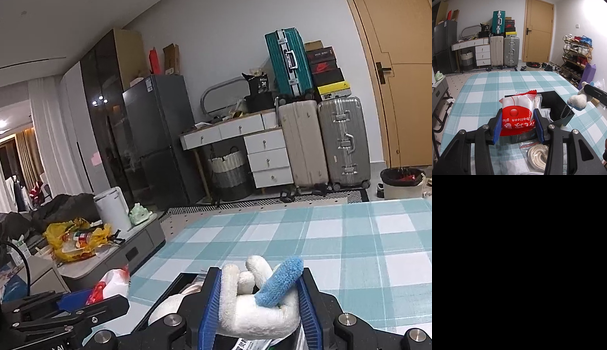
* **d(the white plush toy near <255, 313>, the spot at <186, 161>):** 2.4 meters.
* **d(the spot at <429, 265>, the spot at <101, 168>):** 3.5 meters.
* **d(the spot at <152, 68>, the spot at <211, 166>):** 1.4 meters.
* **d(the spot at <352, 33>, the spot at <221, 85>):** 1.4 meters.
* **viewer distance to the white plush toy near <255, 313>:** 0.1 meters.
